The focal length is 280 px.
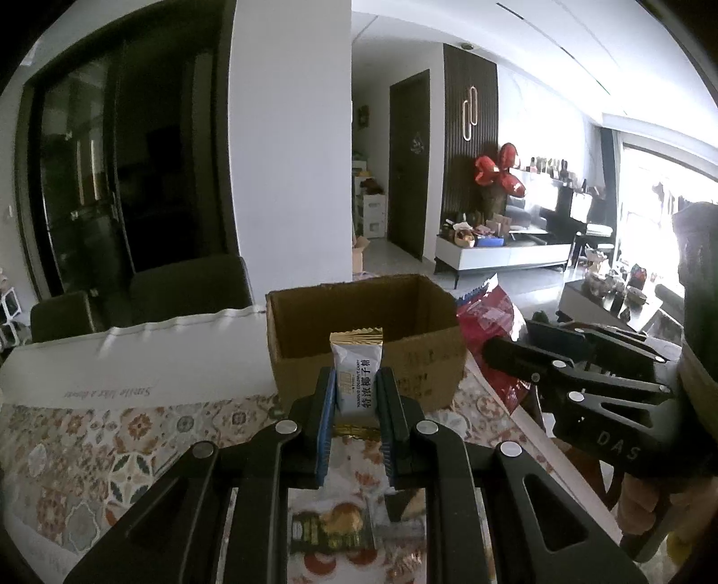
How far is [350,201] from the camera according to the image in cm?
134.5

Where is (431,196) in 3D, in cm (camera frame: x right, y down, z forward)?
(72.9, -105.6, 246.6)

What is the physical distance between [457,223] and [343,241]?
1282mm

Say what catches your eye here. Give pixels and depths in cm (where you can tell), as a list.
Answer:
- small white candy packet [356,377]: 11.7 cm
- patterned tablecloth [112,449]

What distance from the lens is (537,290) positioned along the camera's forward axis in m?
2.35

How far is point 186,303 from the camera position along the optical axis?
0.62 m

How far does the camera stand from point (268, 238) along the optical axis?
51.19 inches

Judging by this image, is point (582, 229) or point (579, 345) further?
point (582, 229)

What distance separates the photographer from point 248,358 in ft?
1.54

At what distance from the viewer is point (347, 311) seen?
0.41 m

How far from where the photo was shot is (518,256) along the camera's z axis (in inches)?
93.70

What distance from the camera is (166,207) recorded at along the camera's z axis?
1.18m

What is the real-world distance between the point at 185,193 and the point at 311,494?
4.964 feet

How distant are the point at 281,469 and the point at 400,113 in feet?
11.39

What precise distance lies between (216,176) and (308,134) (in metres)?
0.50

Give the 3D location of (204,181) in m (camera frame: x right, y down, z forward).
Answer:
(-0.781, -0.640, 1.166)

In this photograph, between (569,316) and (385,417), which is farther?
(569,316)

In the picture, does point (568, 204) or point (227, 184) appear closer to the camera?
point (227, 184)
